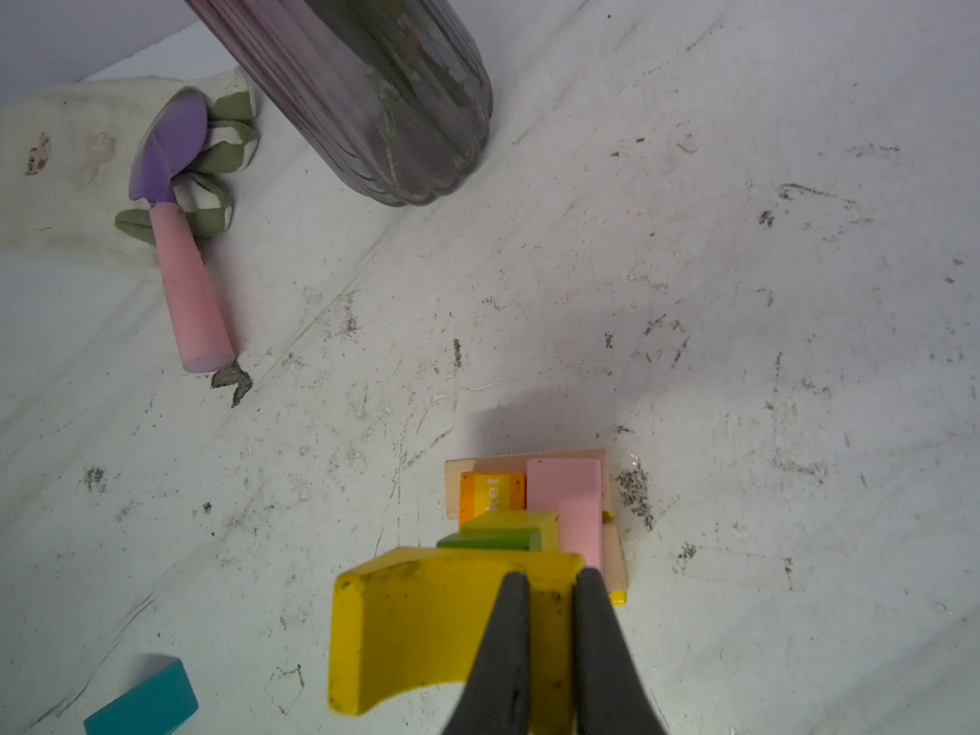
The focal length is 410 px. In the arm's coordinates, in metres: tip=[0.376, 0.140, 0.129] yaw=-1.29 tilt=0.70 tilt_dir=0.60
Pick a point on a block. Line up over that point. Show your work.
Block: at (157, 705)
Spot straight below the gripper: (588, 530)
Offset right in the image ≈ -0.247 m
Offset up in the image ≈ -0.103 m
Image right, in the arm's axes = (cos(yaw), sin(yaw)) = (cos(-1.29), sin(-1.29)) = (0.277, -0.961)
Image up, in the arm's axes = (-sin(yaw), cos(yaw)) = (0.961, 0.277)
Move = offset right × image right + offset up × image up = -0.247 × (0.277, -0.961) + (-0.103) × (0.961, 0.277) = (-0.167, 0.209) m
New position = tip + move = (0.376, 0.140) + (-0.167, 0.209) = (0.209, 0.349) m
Length of the move = √((-0.167)² + 0.209²) = 0.268 m
Lined up before the move (within 0.02 m)? 0.268 ≥ 0.02, so no
